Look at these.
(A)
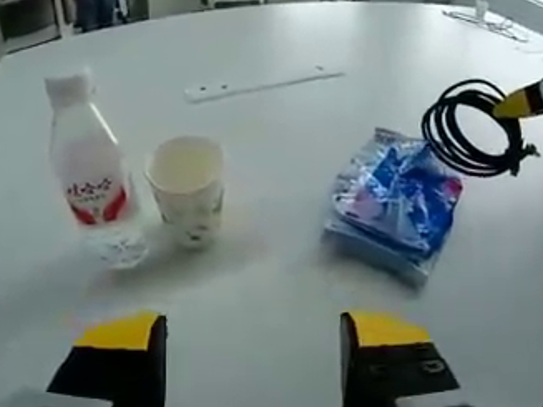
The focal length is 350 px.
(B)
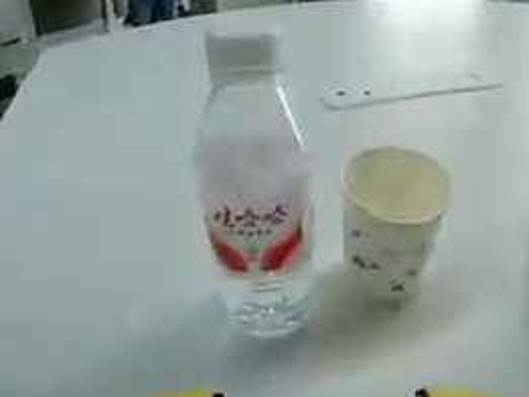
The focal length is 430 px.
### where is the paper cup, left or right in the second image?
right

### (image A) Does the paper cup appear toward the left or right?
left

